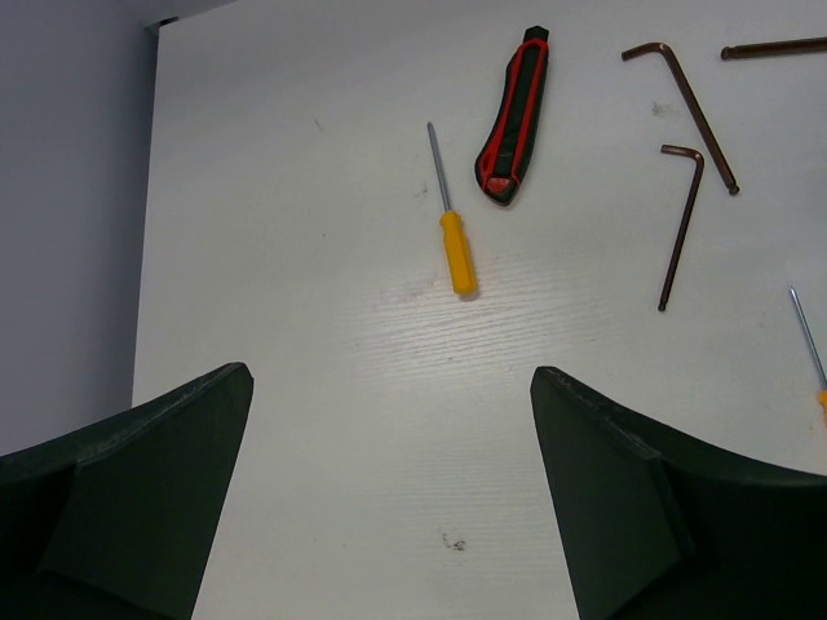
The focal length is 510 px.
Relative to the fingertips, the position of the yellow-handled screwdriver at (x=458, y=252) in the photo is higher.
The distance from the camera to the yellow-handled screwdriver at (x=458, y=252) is 0.385 m.
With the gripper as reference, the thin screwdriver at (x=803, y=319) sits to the right.
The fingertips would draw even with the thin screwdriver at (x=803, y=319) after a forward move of 0.122 m.
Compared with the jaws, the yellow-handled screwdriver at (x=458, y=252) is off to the right.
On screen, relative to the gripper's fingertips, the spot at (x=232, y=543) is lower.
